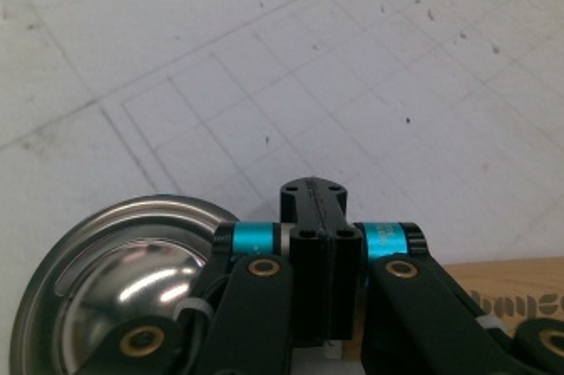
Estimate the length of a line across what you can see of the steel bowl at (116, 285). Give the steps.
Actual size ≈ 6.8 cm
Opposite edges: (11, 340), (221, 208)
Size in the image = √((221 - 11)² + (340 - 208)²) = 248 px
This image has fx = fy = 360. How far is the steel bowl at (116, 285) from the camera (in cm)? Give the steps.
Depth = focal length · actual size / size in the image = 360 · 6.8 / 248 = 9.9 cm
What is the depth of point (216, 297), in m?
0.07
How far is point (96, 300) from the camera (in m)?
0.09
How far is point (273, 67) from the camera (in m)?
0.14
